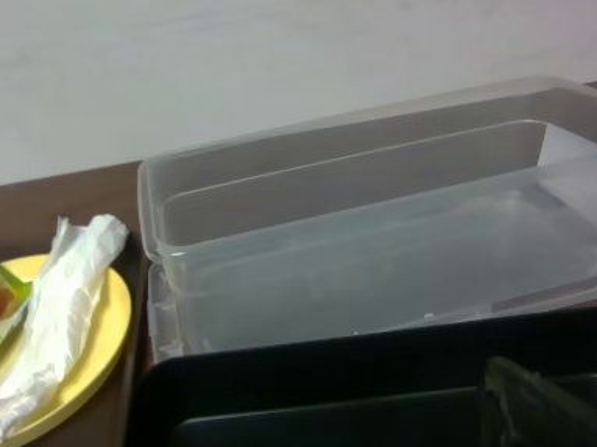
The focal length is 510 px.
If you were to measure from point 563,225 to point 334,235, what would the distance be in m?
0.14

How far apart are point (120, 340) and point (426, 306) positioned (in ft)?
0.63

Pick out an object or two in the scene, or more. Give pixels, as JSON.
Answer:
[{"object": "clear tub", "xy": [396, 204]}]

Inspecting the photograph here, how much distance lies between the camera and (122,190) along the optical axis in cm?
52.1

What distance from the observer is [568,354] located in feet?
0.94

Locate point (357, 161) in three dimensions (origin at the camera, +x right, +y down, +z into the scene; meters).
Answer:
(0.043, -0.048, 0.397)

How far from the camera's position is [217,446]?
0.861 ft

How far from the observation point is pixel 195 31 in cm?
53.0

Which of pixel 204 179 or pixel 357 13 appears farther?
pixel 357 13

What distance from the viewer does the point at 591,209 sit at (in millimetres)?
323

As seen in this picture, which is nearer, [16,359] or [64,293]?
[16,359]

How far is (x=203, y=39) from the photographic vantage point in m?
0.54

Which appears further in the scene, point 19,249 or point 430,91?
point 430,91

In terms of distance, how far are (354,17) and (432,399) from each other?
0.42 metres

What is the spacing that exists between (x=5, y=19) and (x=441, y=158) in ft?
1.46

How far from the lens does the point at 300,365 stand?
0.27m

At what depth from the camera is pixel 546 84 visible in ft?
1.37

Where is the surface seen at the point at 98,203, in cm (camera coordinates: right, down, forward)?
(-20.7, -2.1, 50.1)
